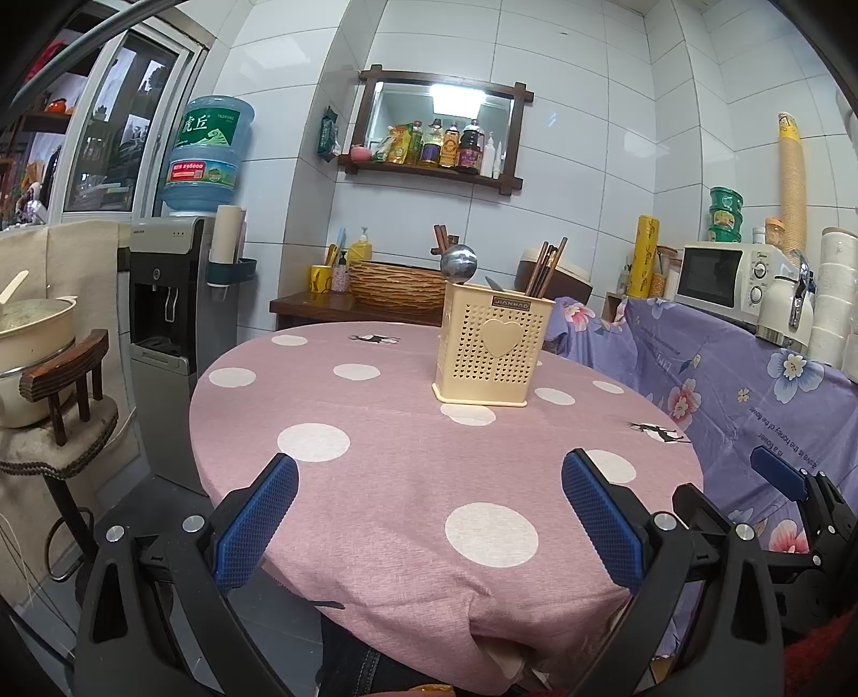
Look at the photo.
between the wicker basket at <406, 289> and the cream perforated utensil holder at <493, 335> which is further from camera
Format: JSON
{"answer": "wicker basket"}
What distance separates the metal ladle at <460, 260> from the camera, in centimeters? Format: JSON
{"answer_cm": 39.4}
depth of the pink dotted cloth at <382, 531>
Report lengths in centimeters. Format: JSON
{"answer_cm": 19.5}
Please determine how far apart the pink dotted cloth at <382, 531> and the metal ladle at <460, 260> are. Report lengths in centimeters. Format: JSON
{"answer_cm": 31.6}
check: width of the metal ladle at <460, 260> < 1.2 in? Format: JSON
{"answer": false}
